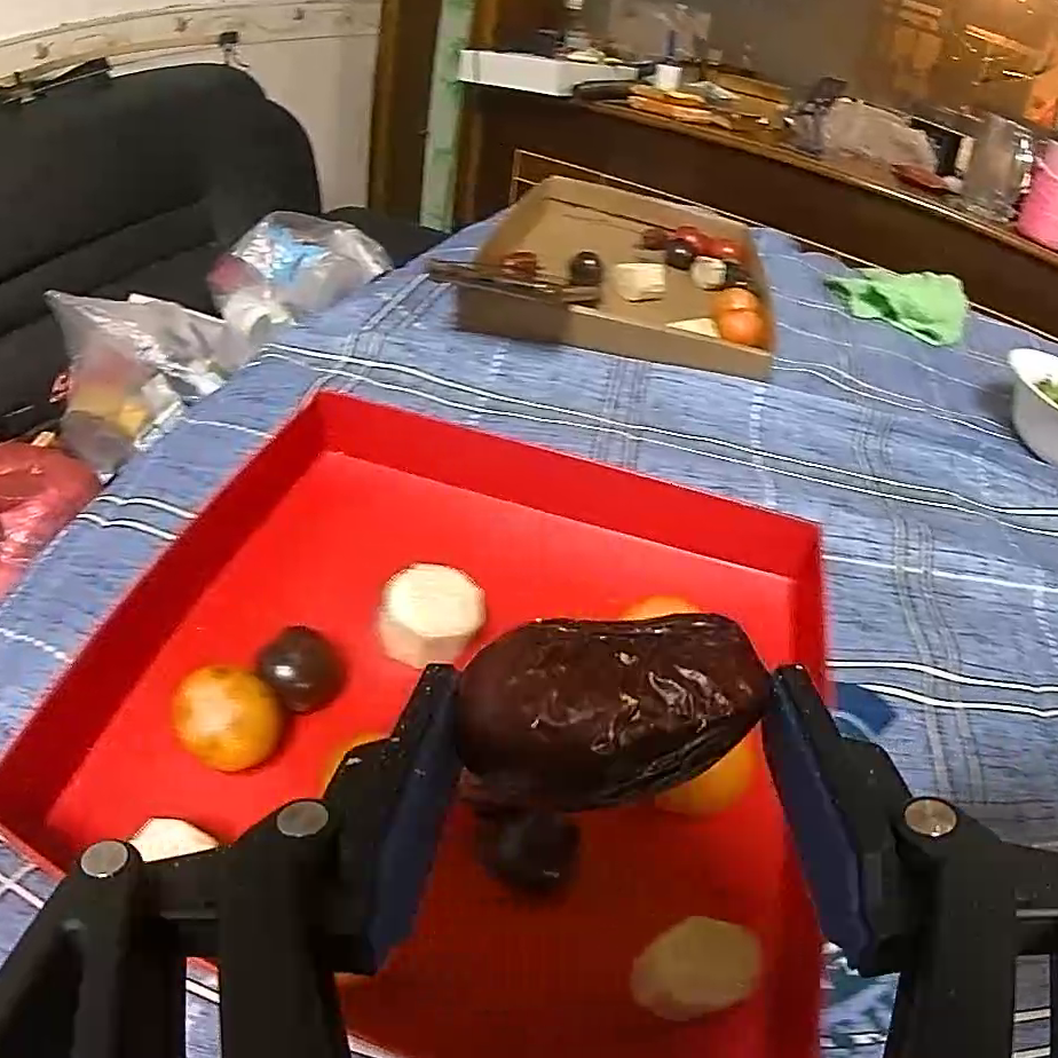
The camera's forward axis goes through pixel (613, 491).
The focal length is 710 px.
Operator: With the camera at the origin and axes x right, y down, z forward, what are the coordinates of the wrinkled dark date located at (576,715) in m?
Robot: [-0.006, 0.031, 0.098]
